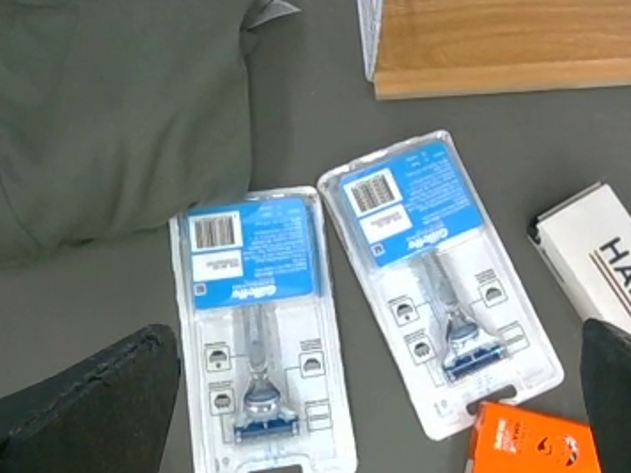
If the gripper slid straight sideways into the blister pack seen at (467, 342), which side of the blister pack, as the camera sees it, would take the hit, right or left? -> Left
After a vertical cut through the gripper's center, which piece, right or left, should I keep to hold on to the blister pack? -> Right
